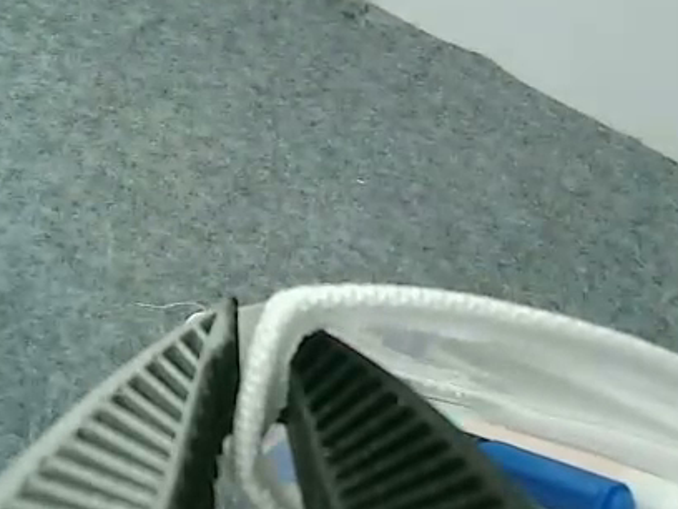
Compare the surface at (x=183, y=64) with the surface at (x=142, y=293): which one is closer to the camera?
The surface at (x=142, y=293).
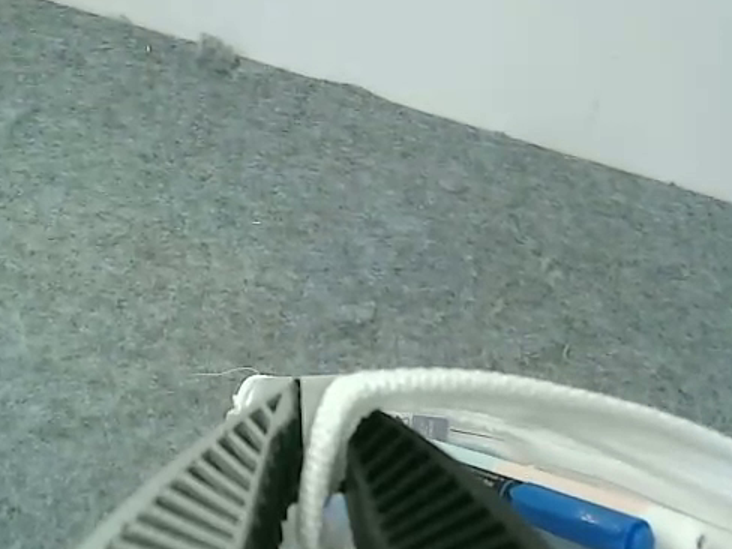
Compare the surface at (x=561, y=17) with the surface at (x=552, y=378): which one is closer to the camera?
The surface at (x=552, y=378).
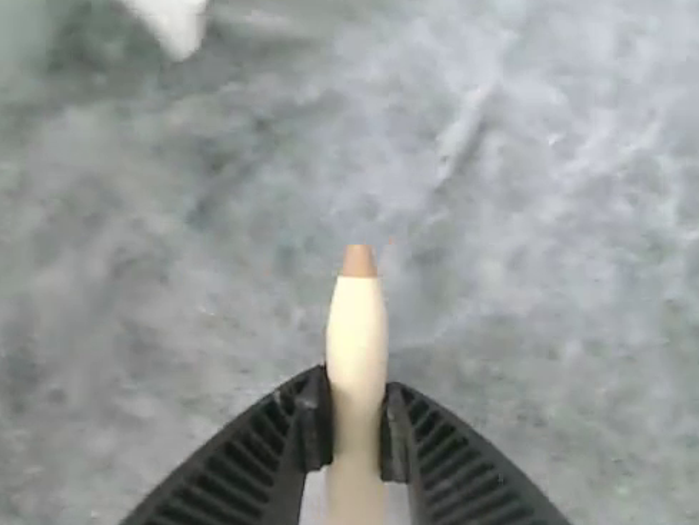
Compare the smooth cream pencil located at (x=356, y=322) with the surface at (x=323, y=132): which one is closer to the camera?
The smooth cream pencil located at (x=356, y=322).
